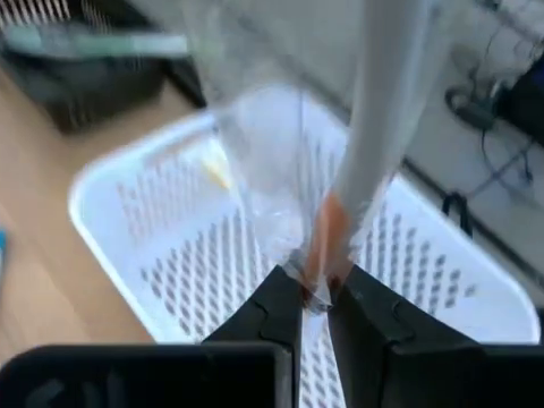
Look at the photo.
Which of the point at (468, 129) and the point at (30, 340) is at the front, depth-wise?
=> The point at (30, 340) is the nearer one.
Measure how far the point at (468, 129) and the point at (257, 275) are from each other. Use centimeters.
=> Estimated: 189.6 centimetres.
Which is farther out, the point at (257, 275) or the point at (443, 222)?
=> That would be the point at (257, 275).
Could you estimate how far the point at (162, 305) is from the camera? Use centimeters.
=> Around 22.2 centimetres.
